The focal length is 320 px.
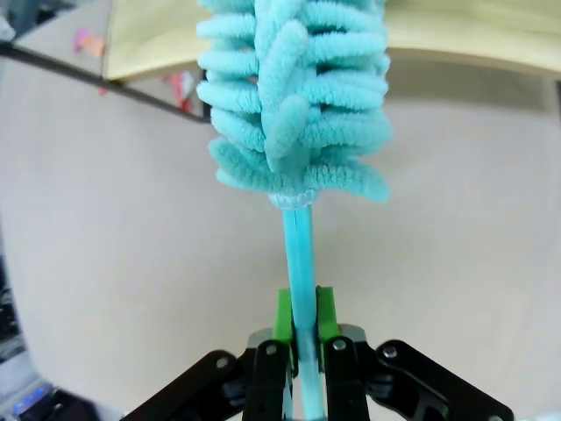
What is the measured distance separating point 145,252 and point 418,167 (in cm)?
30.0

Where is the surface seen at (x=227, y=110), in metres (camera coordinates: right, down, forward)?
(-0.020, -0.038, 0.109)

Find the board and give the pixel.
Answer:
(473, 34)

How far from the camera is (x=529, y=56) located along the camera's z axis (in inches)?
4.47

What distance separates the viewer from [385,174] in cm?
28.8

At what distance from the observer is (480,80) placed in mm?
261

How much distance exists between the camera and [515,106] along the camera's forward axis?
257mm

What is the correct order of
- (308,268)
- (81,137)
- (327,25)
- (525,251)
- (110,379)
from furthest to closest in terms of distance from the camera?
(110,379)
(81,137)
(525,251)
(308,268)
(327,25)

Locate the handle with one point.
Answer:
(301, 255)

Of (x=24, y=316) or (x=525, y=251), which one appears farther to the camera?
(x=24, y=316)

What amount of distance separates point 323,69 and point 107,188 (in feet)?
1.042

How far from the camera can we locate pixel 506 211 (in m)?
0.272

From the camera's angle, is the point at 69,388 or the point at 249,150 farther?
the point at 69,388

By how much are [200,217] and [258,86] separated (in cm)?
23.6

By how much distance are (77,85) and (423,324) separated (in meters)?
0.498

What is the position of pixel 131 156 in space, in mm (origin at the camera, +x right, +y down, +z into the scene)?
(-168, -66, 323)

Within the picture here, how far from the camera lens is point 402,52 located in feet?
0.424

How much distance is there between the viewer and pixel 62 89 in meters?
0.329

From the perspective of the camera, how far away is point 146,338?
1.149 feet
